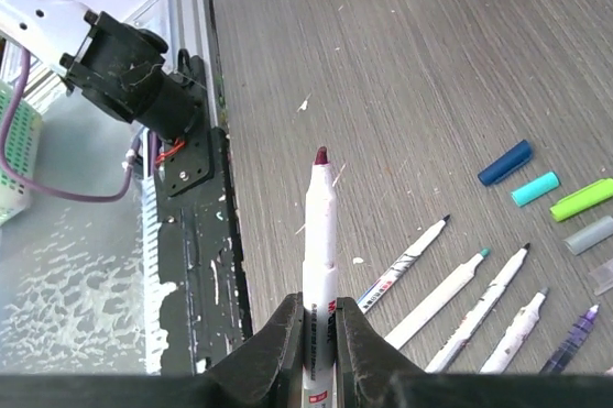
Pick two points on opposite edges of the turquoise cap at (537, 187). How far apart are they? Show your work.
Physical size ≈ 3.2 cm
Edges: (514, 200), (557, 177)
Size in pixels = √((557 − 514)² + (200 − 177)²) = 49 px
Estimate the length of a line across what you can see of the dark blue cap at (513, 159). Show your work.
Physical size ≈ 4.1 cm
Edges: (482, 183), (530, 147)
Size in pixels = √((530 − 482)² + (183 − 147)²) = 60 px
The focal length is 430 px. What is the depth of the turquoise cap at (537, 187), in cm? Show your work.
Distance from the camera = focal length × physical size ÷ size in pixels = 430 × 3.2 ÷ 49 = 28.1 cm
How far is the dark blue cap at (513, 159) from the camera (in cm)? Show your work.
Distance from the camera = focal length × physical size ÷ size in pixels = 430 × 4.1 ÷ 60 = 29.4 cm
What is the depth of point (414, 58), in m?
0.398
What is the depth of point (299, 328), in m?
0.113
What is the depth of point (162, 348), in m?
0.442
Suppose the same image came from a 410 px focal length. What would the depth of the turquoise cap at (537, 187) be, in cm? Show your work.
Distance from the camera = focal length × physical size ÷ size in pixels = 410 × 3.2 ÷ 49 = 26.8 cm
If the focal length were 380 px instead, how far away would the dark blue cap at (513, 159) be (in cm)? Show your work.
Distance from the camera = focal length × physical size ÷ size in pixels = 380 × 4.1 ÷ 60 = 26.0 cm
